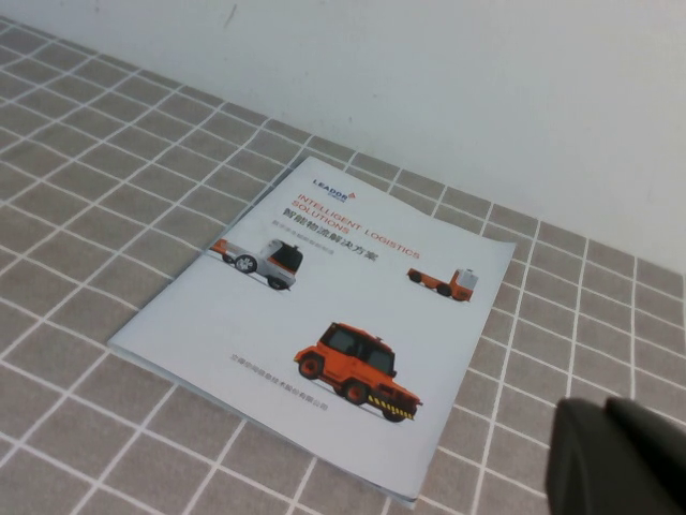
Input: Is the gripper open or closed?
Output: I can't tell, because only a dark, blurry part of what may be the gripper shows at the bottom right.
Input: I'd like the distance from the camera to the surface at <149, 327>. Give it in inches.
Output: Around 17.2in.
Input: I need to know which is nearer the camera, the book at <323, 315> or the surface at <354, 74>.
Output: The book at <323, 315>.
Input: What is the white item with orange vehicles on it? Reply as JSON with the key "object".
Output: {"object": "brochure"}
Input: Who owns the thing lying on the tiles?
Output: The photo can't show who owns it, so I can't tell.
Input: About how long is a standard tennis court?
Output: About 24 metres
